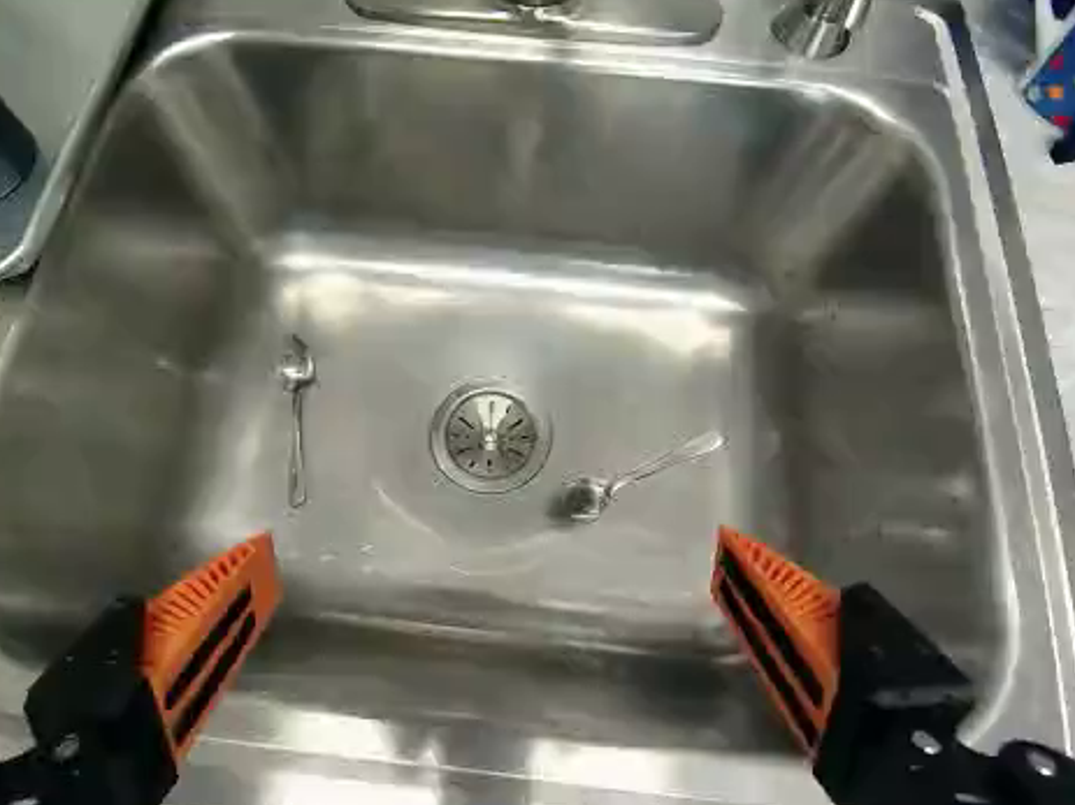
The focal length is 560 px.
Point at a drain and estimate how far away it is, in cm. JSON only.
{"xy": [493, 437], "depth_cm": 51.0}
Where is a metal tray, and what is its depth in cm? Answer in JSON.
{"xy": [3, 272], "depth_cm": 28.8}
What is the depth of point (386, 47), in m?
0.38
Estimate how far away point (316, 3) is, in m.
0.39
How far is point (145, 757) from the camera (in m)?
0.12
